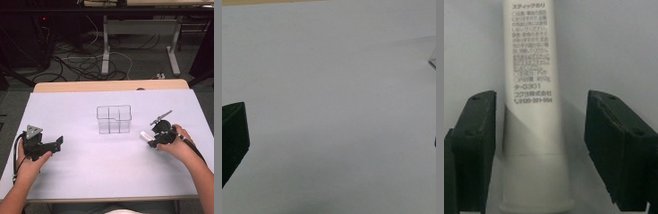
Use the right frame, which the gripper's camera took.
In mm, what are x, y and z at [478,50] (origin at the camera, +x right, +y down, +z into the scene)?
(-33, -26, 121)

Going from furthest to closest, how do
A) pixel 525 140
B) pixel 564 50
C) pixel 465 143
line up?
pixel 564 50 → pixel 525 140 → pixel 465 143

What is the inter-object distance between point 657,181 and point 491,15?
97 mm

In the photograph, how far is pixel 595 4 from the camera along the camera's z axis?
0.129m

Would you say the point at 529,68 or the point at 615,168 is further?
the point at 529,68

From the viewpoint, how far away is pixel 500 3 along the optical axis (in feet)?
0.409

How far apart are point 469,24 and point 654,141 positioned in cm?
9.3

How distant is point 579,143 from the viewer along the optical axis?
0.120 m

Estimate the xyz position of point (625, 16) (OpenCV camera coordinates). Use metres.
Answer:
(0.034, -0.042, 0.130)

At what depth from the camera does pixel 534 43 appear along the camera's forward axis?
108 mm

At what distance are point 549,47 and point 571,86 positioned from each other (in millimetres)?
23

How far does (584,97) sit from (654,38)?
1.68 inches

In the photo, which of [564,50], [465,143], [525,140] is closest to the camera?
[465,143]

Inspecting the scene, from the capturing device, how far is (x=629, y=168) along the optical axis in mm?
74

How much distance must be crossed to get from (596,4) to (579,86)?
0.132ft

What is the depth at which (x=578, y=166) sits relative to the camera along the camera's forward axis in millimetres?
119

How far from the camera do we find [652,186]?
73 millimetres

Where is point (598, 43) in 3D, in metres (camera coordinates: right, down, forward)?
(0.021, -0.029, 0.127)

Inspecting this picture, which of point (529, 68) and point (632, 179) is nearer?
point (632, 179)

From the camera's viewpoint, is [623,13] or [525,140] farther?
[623,13]

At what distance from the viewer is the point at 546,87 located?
105 mm

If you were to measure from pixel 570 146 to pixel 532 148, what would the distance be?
0.96 inches

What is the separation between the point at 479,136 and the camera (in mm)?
69
